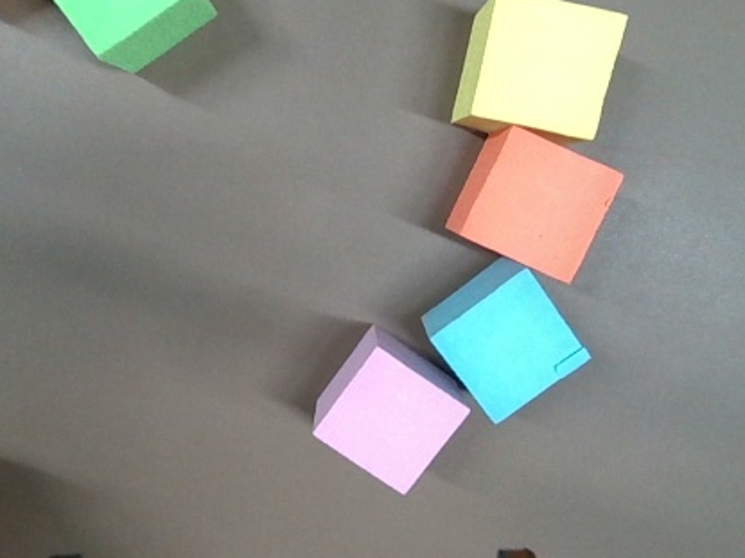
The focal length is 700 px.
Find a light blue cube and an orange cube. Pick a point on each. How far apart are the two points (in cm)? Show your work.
Light blue cube: pixel (505, 340), depth ≈ 35.7 cm
Orange cube: pixel (537, 205), depth ≈ 34.3 cm
Gap across the image ≈ 6.8 cm
Depth gap = 35.7 − 34.3 = 1.4 cm
Distance = √(gap across the image² + depth gap²) = √(6.8² + 1.4²) = 6.9 cm
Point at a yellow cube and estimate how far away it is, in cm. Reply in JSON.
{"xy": [541, 63], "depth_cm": 33.0}
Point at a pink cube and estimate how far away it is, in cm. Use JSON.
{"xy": [390, 409], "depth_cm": 36.2}
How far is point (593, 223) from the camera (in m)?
0.34
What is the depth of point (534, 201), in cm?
34.3
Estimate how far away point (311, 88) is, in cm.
39.4
